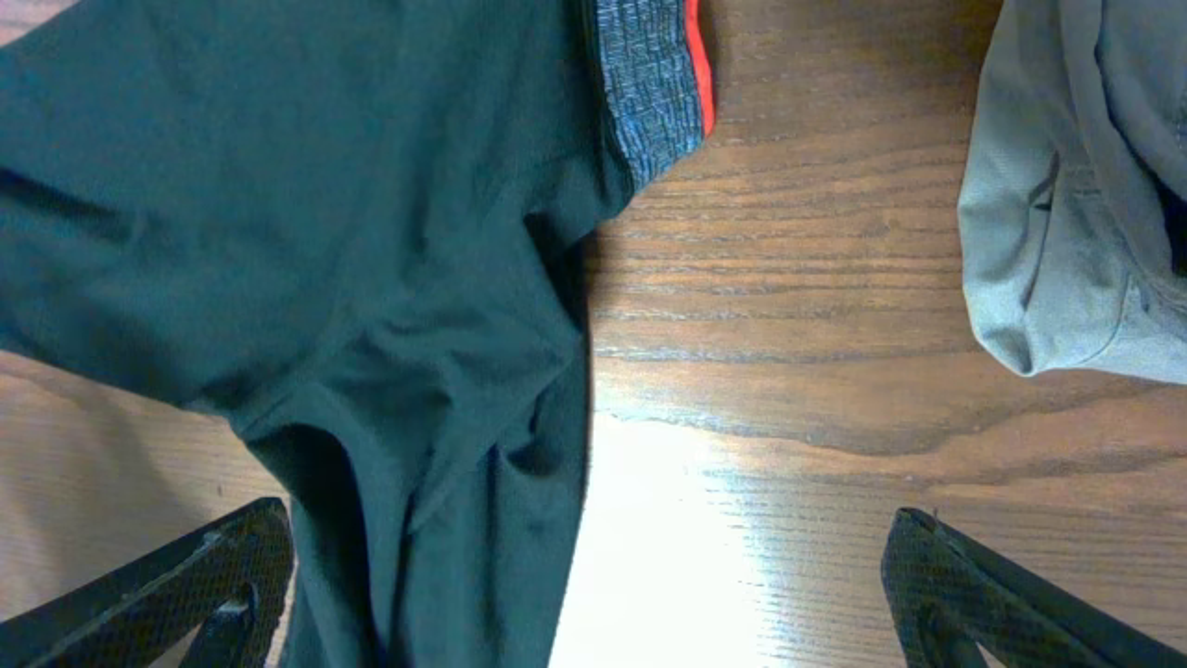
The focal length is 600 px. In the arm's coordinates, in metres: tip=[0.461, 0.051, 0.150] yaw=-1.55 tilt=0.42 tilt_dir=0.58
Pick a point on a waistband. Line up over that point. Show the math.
Waistband: pixel (657, 80)
Where the gripper would land: (679, 388)
Gap right in the image ≈ -0.007 m
Gap up in the image ≈ 0.116 m
Image right, in the arm's axes = (cos(yaw), sin(yaw)) = (cos(-1.55), sin(-1.55)) = (0.021, -1.000)
Image up, in the arm's axes = (-sin(yaw), cos(yaw)) = (1.000, 0.021)
Move = gap right × image right + gap up × image up = -0.007 × (0.021, -1.000) + 0.116 × (1.000, 0.021) = (0.116, 0.009) m
New position = tip + move = (0.461, 0.051) + (0.116, 0.009) = (0.577, 0.060) m
Length of the move = √(0.116² + 0.009²) = 0.116 m
Lined up before the move (within 0.02 m)? 0.116 ≥ 0.02, so no
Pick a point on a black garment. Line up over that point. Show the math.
Black garment: pixel (316, 175)
Where the gripper would land: (679, 388)
Gap right in the image ≈ -0.169 m
Gap up in the image ≈ 0.094 m
Image right, in the arm's axes = (cos(yaw), sin(yaw)) = (cos(-1.55), sin(-1.55)) = (0.021, -1.000)
Image up, in the arm's axes = (-sin(yaw), cos(yaw)) = (1.000, 0.021)
Move = gap right × image right + gap up × image up = -0.169 × (0.021, -1.000) + 0.094 × (1.000, 0.021) = (0.090, 0.171) m
New position = tip + move = (0.461, 0.051) + (0.090, 0.171) = (0.551, 0.222) m
Length of the move = √(0.090² + 0.171²) = 0.193 m
Lined up before the move (within 0.02 m)? 0.193 ≥ 0.02, so no
